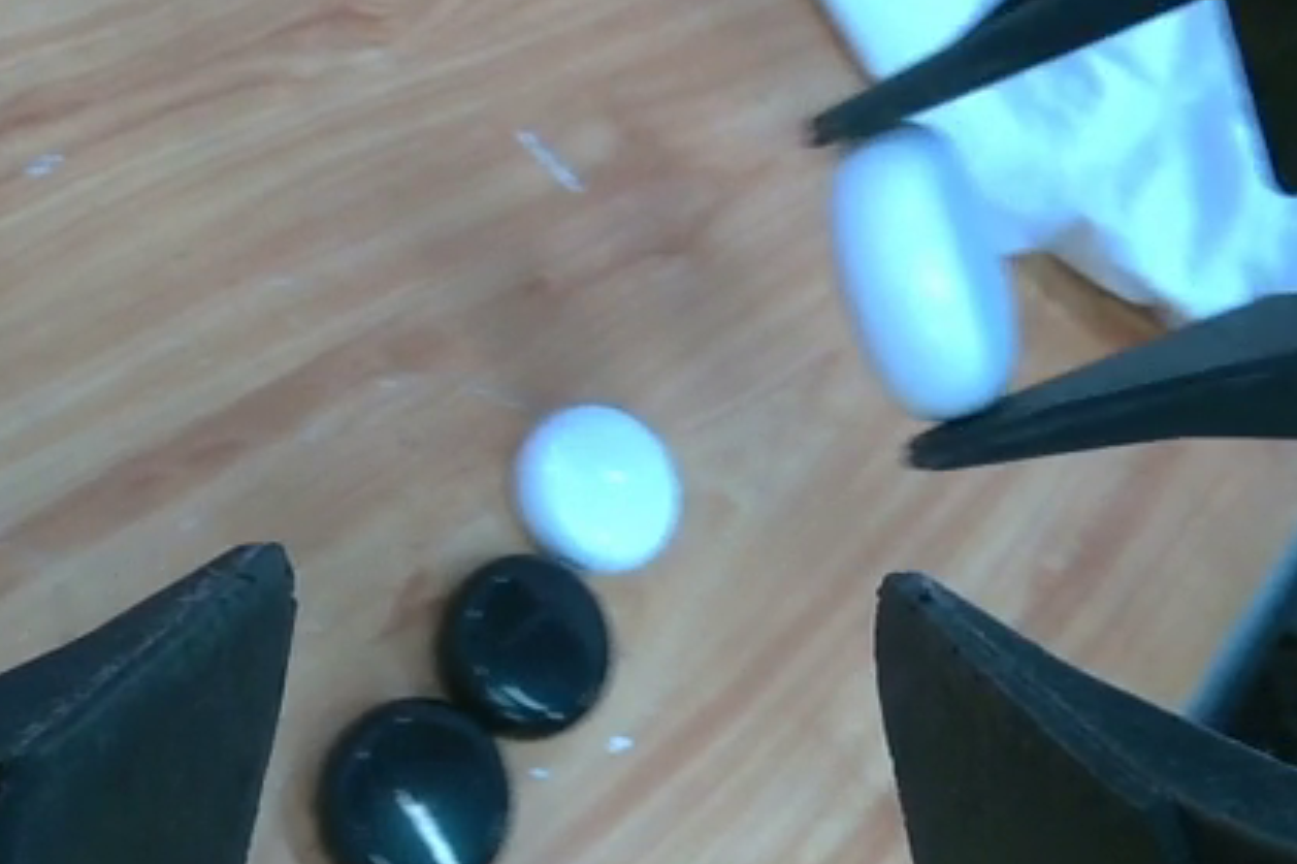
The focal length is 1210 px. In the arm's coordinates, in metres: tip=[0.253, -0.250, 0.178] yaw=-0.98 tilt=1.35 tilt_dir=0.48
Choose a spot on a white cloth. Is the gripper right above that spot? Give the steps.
White cloth: at (1112, 156)
Spot straight below the gripper: (254, 781)
Error right in the picture ≈ 0.308 m
Error up in the picture ≈ 0.276 m
Picture right, in the arm's axes = (cos(yaw), sin(yaw)) = (cos(-0.98), sin(-0.98)) = (0.557, -0.830)
Picture up, in the arm's axes = (-sin(yaw), cos(yaw)) = (0.830, 0.557)
Move = error right × picture right + error up × picture up = 0.308 × (0.557, -0.830) + 0.276 × (0.830, 0.557) = (0.401, -0.102) m
Target = tip + move = (0.253, -0.250) + (0.401, -0.102) = (0.654, -0.352) m
Length of the move = √(0.401² + (-0.102)²) = 0.414 m
Lined up (within 0.02 m)? 0.414 ≥ 0.02, so no
